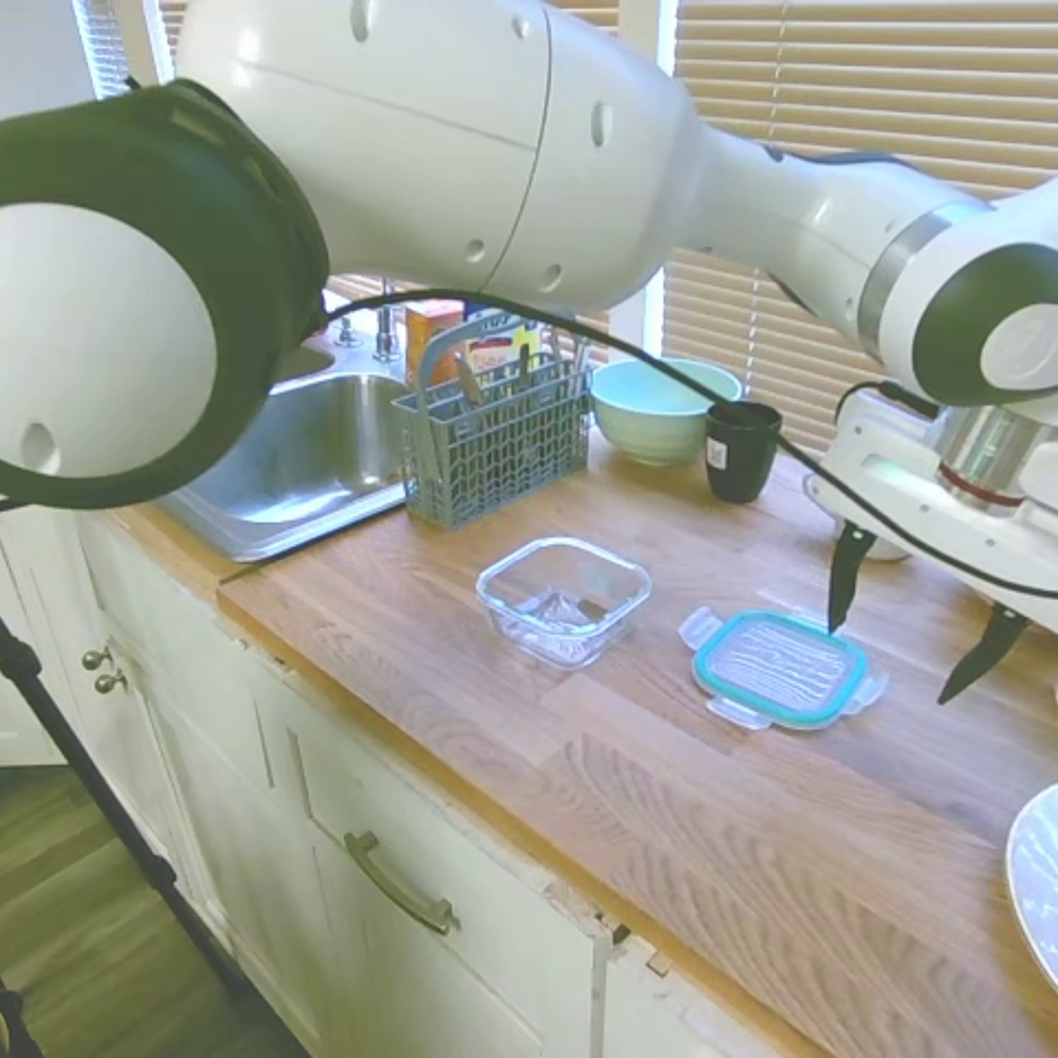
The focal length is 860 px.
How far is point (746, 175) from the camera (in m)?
0.440
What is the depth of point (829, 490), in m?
0.595
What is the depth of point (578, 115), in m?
0.283
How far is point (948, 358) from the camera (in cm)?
40.7
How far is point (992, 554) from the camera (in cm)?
53.4
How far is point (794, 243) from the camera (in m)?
0.481
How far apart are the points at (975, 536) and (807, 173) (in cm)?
24.5
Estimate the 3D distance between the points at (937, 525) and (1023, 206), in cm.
21.0
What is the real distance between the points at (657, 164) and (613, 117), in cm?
2.3
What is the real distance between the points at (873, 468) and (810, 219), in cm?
17.7
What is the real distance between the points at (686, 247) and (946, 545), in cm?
26.0
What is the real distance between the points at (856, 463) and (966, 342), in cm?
18.2
